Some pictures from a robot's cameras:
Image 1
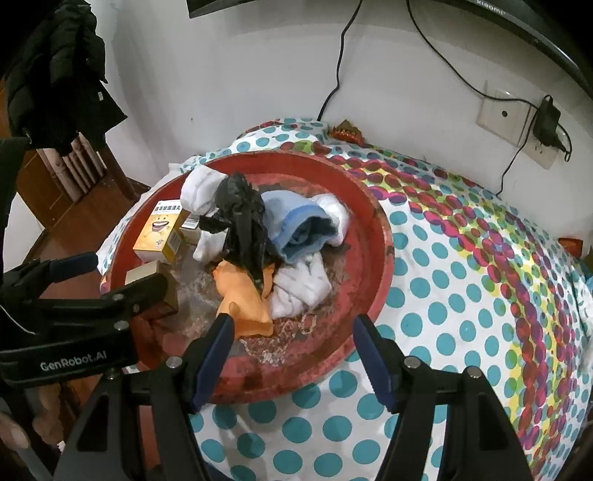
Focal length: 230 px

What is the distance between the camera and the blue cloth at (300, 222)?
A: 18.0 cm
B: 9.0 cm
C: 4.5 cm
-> A
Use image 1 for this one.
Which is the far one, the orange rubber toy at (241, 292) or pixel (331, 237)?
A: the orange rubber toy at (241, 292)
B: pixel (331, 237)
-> B
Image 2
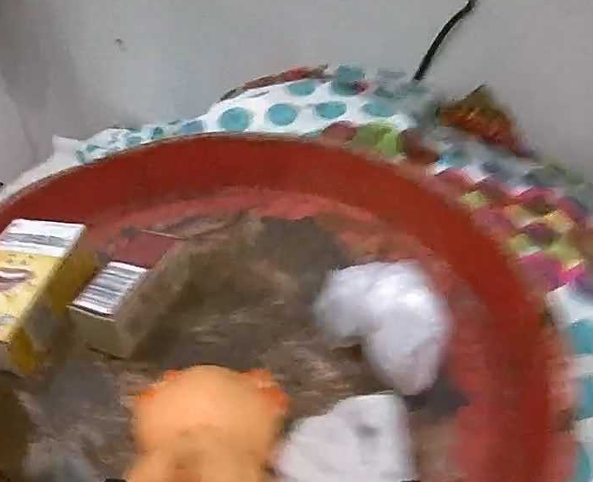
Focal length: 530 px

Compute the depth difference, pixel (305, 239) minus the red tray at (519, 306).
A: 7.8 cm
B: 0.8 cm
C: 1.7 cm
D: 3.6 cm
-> A
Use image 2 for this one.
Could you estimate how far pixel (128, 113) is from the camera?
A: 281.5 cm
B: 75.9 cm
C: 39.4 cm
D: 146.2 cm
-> B
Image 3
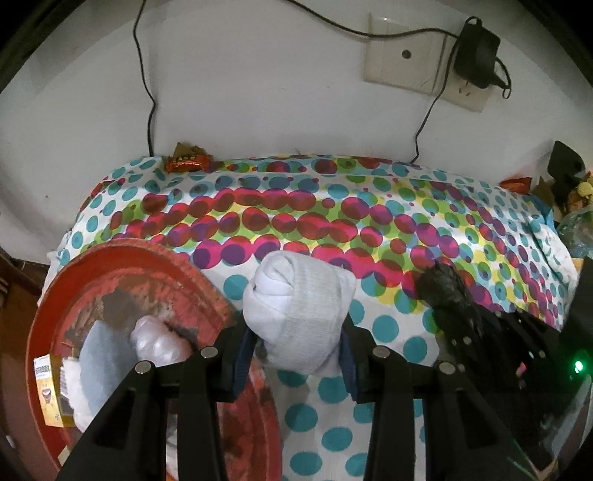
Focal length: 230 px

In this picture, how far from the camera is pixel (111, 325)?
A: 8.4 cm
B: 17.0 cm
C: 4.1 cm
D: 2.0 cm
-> B
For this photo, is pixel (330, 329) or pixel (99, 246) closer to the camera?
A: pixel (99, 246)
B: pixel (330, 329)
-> B
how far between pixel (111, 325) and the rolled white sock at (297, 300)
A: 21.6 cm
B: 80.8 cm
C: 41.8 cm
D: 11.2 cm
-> A
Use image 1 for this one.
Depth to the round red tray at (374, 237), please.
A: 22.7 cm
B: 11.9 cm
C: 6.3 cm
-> A
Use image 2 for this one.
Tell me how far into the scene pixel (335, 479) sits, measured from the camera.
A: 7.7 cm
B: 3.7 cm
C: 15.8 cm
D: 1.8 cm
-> C
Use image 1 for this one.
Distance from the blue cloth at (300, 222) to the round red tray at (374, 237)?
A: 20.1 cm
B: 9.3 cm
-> B
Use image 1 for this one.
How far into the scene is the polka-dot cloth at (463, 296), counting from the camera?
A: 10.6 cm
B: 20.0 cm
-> B
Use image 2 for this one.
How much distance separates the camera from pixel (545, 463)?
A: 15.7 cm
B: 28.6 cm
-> A
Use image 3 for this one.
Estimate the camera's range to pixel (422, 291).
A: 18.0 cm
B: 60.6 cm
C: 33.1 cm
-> A
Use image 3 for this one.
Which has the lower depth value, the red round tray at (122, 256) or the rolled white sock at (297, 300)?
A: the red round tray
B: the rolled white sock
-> B
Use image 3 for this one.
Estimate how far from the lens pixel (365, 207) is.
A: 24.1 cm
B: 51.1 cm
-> A
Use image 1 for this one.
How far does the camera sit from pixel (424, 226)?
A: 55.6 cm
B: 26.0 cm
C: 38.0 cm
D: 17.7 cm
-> B
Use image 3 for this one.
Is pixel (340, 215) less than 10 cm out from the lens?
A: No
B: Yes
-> A
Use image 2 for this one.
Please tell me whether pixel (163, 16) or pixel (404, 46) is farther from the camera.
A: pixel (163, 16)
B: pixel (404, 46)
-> A
